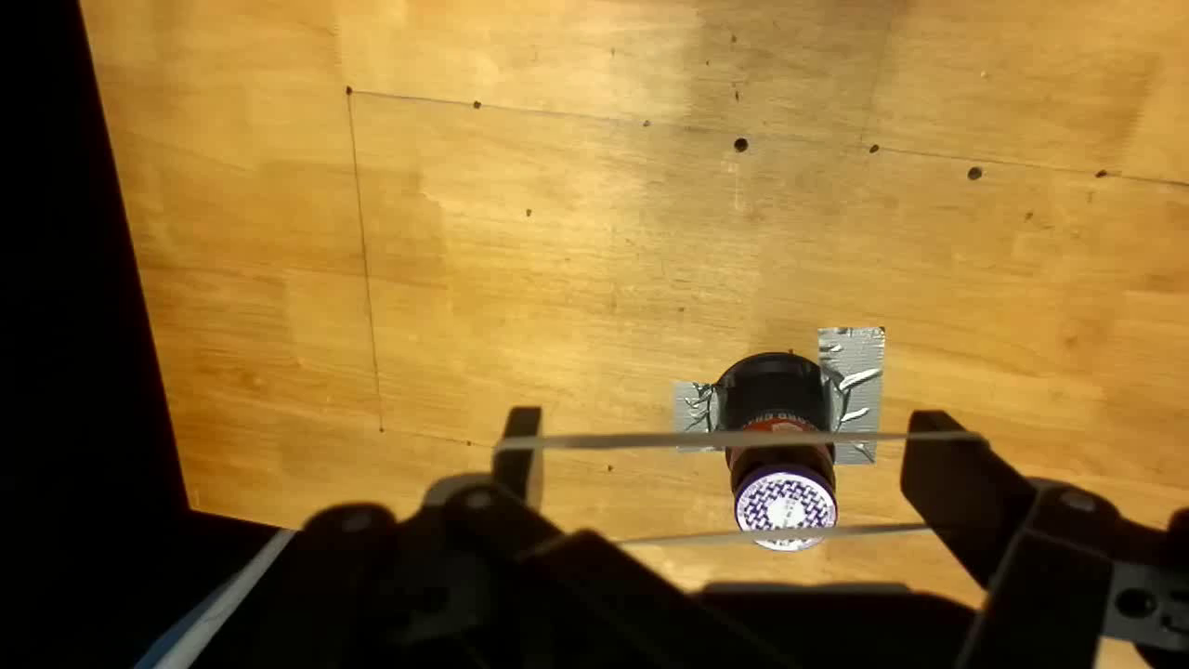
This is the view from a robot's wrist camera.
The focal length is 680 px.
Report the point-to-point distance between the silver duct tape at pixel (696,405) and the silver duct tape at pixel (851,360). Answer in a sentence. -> The silver duct tape at pixel (696,405) and the silver duct tape at pixel (851,360) are 13.1 cm apart.
